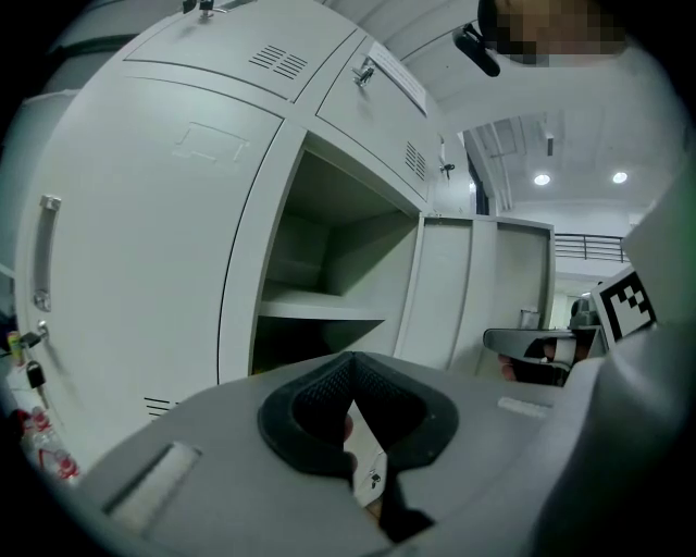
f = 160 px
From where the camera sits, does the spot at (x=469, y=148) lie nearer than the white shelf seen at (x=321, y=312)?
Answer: No
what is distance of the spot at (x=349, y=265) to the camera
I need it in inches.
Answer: About 18.7 in
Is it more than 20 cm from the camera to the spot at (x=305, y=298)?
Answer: Yes
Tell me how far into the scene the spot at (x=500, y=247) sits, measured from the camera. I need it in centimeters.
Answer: About 21.8 cm
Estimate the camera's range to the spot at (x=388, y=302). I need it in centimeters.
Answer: About 34.0 cm
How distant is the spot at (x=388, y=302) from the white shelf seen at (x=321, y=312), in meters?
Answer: About 0.158 m
